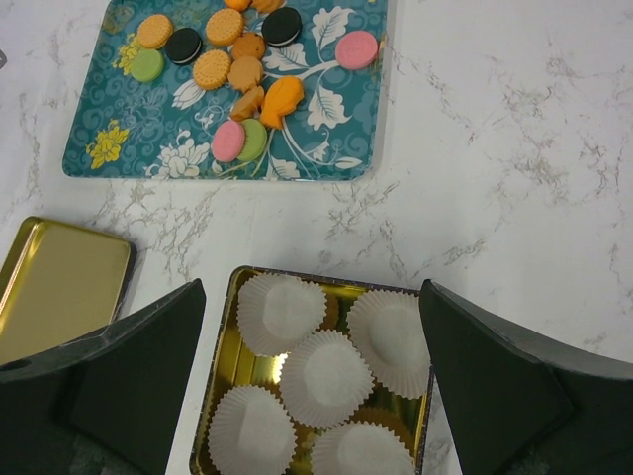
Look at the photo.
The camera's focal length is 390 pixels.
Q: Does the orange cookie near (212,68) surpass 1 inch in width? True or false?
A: True.
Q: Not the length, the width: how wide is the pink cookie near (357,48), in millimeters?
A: 44 millimeters.
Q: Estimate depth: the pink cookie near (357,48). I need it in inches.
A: 16 inches.
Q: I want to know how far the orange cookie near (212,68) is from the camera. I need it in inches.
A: 17 inches.
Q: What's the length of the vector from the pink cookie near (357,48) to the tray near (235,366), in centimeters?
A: 33 centimeters.
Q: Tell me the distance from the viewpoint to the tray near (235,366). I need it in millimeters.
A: 334 millimeters.
